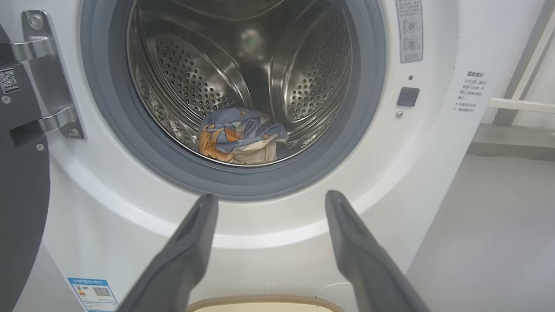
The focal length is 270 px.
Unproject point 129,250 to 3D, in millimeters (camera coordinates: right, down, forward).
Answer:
(-218, 140, 396)

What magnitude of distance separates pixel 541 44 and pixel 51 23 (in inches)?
66.41

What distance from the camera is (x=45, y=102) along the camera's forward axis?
260 mm

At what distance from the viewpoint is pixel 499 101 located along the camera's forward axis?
1241 millimetres

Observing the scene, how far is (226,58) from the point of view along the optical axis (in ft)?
1.95

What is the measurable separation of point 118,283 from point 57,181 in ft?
0.69

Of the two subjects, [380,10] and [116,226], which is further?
[116,226]

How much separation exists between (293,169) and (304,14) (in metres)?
0.34

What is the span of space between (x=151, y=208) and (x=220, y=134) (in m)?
0.16

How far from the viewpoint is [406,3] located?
0.26 metres

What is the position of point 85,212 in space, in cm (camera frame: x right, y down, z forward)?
(-25.4, 7.5, 35.4)

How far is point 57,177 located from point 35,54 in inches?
6.05

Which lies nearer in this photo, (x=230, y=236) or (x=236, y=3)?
(x=230, y=236)

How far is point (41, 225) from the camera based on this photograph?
27.7cm

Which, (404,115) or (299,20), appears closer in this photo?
(404,115)

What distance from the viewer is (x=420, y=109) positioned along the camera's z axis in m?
0.31

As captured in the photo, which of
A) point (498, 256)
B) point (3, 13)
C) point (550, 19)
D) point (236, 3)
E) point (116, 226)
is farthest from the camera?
point (550, 19)

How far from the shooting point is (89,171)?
33.6 cm

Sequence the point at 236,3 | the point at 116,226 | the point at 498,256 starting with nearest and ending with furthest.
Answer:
the point at 116,226 < the point at 236,3 < the point at 498,256

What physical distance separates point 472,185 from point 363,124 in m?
0.94

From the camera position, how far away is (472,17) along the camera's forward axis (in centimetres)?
25.0

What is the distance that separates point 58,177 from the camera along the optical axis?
1.064 ft

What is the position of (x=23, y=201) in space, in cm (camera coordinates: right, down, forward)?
(-24.5, 4.4, 25.3)
